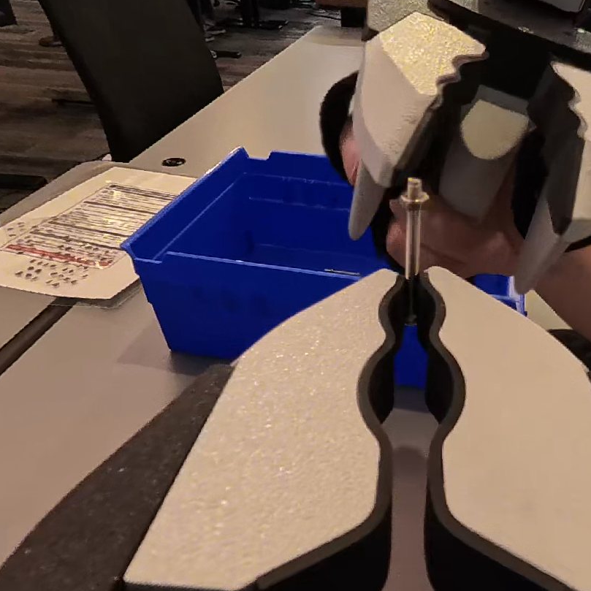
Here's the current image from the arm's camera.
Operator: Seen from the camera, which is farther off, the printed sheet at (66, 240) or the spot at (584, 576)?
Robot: printed sheet at (66, 240)
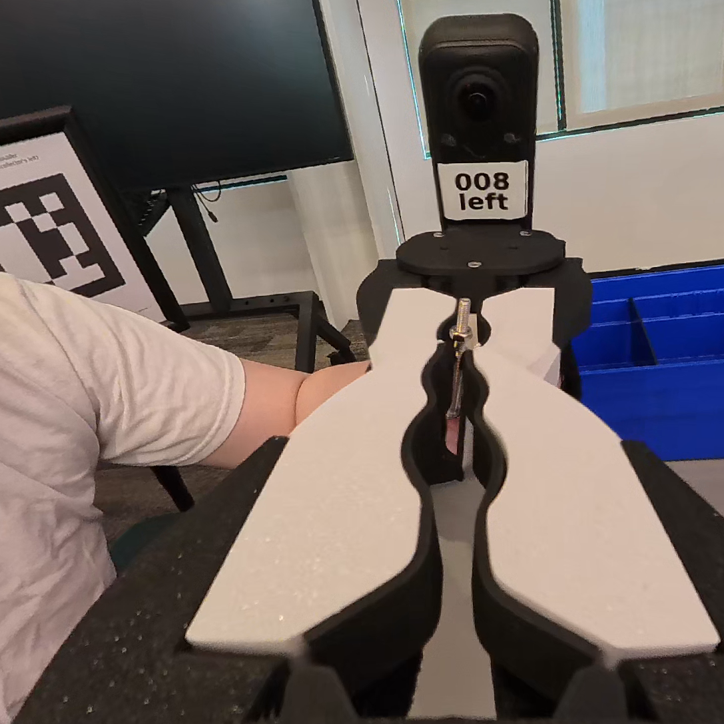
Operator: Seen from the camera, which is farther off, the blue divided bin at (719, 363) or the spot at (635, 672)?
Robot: blue divided bin at (719, 363)
